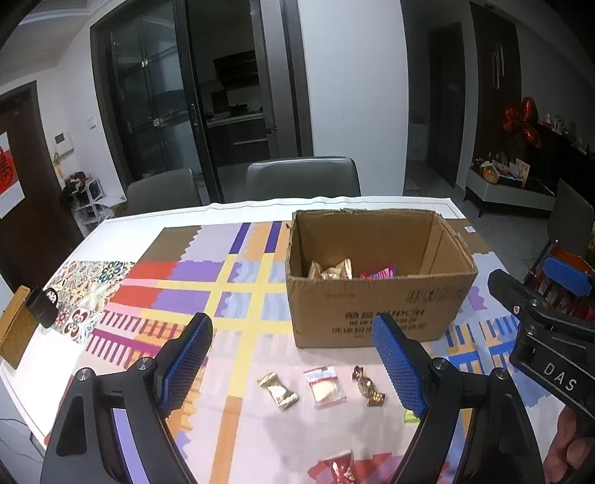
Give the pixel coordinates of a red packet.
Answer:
[339, 473]

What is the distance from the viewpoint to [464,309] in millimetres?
342

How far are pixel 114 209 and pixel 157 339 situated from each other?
69.36 inches

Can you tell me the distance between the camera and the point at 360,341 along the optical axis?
30.5 centimetres

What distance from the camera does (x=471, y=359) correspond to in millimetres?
265

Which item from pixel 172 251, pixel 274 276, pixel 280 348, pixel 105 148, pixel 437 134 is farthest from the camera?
pixel 437 134

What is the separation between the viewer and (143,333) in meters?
0.360

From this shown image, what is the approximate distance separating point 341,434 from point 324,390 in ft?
0.224

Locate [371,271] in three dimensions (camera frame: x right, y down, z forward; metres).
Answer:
(0.133, 0.052, 0.409)

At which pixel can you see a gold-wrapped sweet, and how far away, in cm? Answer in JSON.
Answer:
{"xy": [278, 390], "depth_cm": 27.1}

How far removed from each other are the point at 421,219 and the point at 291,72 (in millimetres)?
1245

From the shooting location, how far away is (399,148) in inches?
50.93

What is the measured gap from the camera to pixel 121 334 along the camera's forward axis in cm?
35.7

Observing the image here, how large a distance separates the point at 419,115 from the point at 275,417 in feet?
12.466

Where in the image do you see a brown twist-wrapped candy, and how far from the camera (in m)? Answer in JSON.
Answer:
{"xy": [368, 386], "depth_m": 0.255}

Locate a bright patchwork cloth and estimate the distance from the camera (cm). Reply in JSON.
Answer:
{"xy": [233, 283], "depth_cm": 45.7}

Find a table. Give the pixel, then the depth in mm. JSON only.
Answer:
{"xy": [102, 237], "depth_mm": 711}

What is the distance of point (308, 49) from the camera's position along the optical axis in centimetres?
98.7

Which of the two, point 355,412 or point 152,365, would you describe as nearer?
point 152,365

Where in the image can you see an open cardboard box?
(371, 314)

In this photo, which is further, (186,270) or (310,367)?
(186,270)

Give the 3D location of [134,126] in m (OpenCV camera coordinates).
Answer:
(-1.249, -0.916, 1.361)

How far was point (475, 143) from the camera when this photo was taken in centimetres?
177.5
